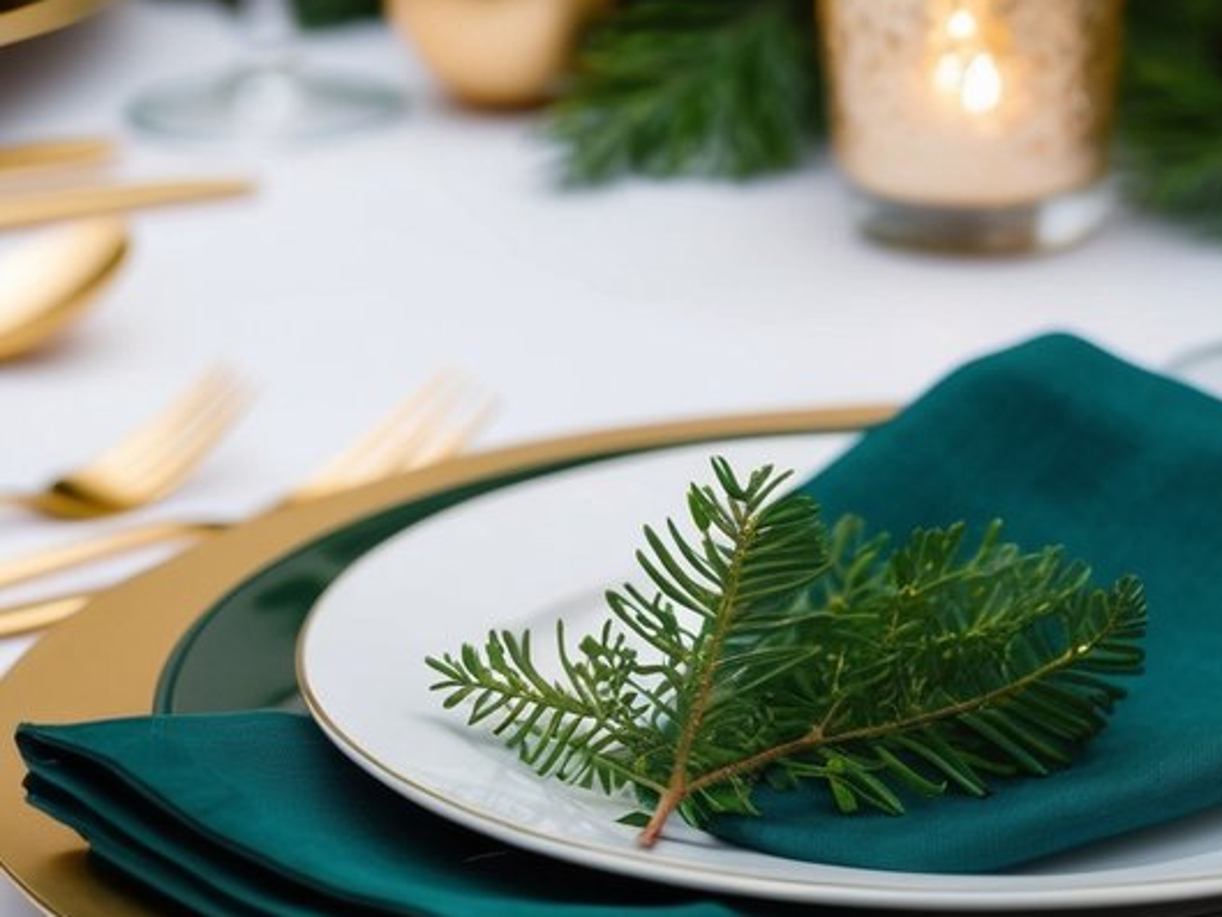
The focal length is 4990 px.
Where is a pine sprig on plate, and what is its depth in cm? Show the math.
Location: (809, 661)
Opposite edges: (440, 689), (1142, 638)
Size in the image = √((1142 - 440)² + (689 - 638)²) = 704 px
Real size ≈ 11.3 cm
Depth = focal length × real size / size in the image = 4990 × 11.3 / 704 = 80.1 cm
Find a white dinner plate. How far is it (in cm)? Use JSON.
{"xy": [1163, 862], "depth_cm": 78.2}
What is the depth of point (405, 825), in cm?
79.6
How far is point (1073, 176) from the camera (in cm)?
121.8
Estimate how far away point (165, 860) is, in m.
0.777
